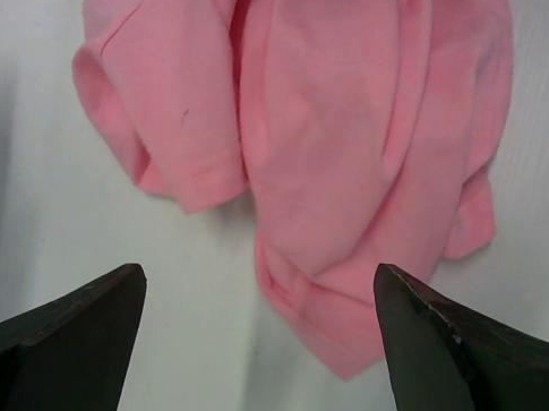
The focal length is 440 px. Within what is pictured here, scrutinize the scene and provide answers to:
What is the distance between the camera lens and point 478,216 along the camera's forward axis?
0.213 m

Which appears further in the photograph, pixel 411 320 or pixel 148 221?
pixel 148 221

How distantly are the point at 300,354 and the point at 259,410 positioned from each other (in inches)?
1.76

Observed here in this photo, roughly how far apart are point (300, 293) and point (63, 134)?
7.50 inches

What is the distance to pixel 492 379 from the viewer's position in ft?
0.219

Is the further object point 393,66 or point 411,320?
point 393,66

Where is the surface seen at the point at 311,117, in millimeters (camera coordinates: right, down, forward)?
(17, -41, 209)

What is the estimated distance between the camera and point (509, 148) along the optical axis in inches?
8.78

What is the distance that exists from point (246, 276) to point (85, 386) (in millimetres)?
162

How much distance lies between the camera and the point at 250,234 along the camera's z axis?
261 mm

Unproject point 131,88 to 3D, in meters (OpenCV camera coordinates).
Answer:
(-0.072, -0.059, 0.226)

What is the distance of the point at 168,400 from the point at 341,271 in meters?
0.147

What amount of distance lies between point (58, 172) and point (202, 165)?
0.132m

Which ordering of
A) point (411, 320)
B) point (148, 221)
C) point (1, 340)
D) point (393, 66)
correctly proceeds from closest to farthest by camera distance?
point (1, 340) → point (411, 320) → point (393, 66) → point (148, 221)

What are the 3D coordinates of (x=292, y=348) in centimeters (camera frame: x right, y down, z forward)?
(1.1, 8.4, 25.5)

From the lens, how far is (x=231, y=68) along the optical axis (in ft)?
0.743

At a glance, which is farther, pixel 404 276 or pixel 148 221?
pixel 148 221

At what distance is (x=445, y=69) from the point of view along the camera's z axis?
218 mm

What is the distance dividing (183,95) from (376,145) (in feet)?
0.318

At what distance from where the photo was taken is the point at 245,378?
0.264m

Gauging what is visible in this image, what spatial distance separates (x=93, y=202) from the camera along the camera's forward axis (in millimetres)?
291

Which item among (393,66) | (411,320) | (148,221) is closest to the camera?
(411,320)

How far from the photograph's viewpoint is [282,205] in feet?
0.727
